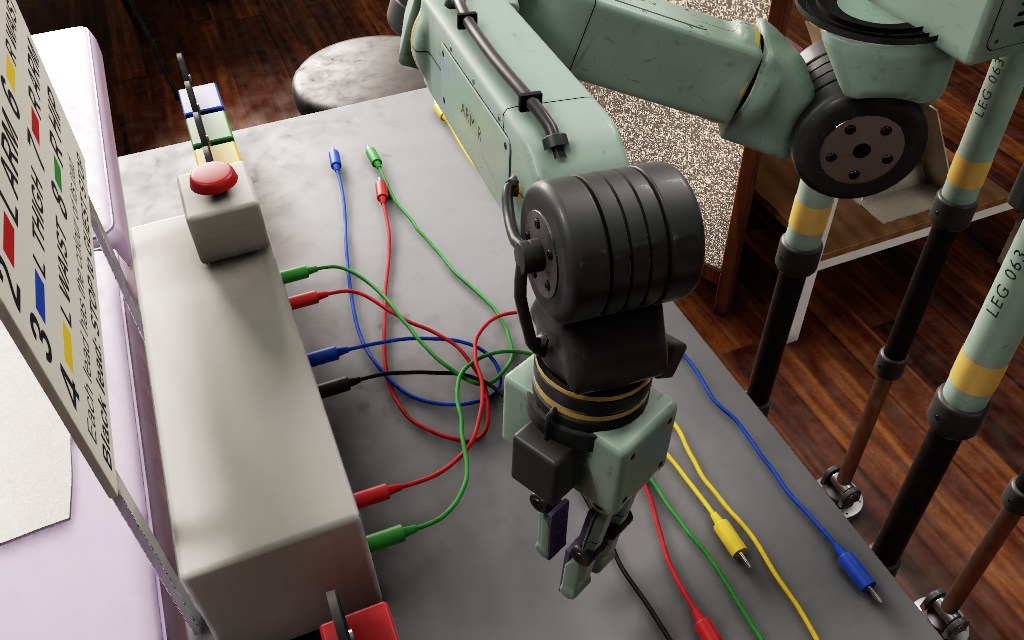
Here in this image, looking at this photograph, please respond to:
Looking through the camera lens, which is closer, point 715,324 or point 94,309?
point 94,309

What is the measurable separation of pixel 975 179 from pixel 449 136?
26.38 inches

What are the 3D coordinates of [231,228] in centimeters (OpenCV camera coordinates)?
(-23.5, -7.7, 73.3)

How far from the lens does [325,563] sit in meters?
0.583

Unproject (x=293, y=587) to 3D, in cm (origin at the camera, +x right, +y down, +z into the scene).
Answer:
(-14.7, 17.9, 58.7)

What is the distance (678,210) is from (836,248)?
1538mm

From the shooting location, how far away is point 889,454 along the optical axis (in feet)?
5.692

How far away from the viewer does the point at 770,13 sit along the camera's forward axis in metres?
1.523

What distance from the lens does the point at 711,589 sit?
2.137ft

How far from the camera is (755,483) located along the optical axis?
0.718 meters

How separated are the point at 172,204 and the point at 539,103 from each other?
0.708 m

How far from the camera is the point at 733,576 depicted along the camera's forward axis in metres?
0.659

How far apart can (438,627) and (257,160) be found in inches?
25.94

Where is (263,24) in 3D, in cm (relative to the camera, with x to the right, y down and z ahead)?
(-89.6, -106.6, 315.8)

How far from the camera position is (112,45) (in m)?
3.072

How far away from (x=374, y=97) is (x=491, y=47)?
1.257 m

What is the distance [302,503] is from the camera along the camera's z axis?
0.573 m

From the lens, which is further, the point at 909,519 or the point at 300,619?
the point at 909,519

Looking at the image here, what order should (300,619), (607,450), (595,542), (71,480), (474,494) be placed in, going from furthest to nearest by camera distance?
(71,480) > (474,494) > (300,619) > (595,542) > (607,450)

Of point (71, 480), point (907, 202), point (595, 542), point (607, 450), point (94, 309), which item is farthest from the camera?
point (907, 202)

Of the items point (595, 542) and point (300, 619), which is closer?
point (595, 542)

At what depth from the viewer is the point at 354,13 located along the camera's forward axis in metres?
3.203

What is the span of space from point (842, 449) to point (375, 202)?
1.170 meters
